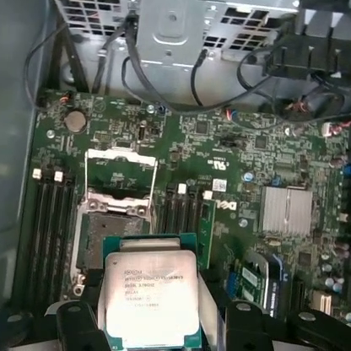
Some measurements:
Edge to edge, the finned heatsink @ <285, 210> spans 5 centimetres.
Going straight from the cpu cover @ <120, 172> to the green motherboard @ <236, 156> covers 11 centimetres.
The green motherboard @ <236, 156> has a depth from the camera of 32 centimetres.
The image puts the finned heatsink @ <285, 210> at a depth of 31 centimetres.
